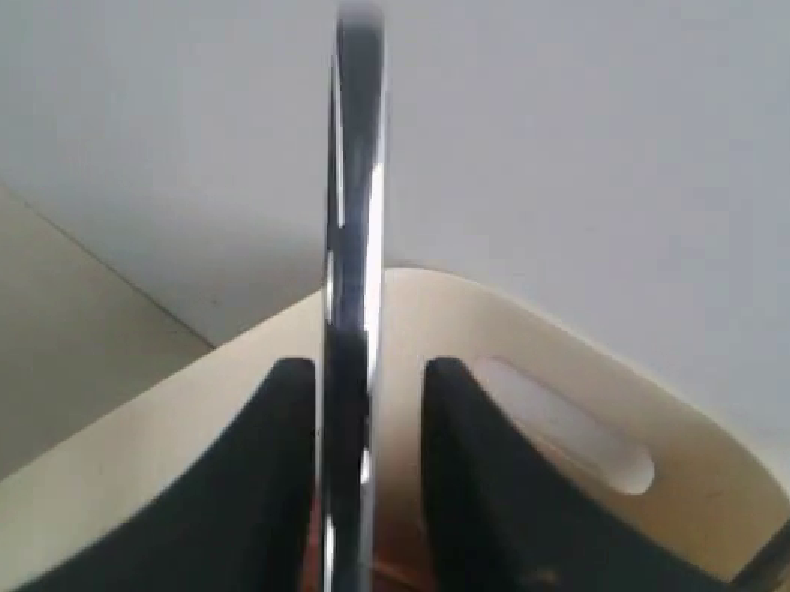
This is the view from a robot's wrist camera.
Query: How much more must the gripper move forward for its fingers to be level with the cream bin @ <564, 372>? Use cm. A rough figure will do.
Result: I'd say 14 cm.
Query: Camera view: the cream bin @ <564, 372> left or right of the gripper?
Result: Right!
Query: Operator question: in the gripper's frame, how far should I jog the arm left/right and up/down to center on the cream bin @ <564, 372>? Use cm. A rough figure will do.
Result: Move the gripper 8 cm to the right and 9 cm down.
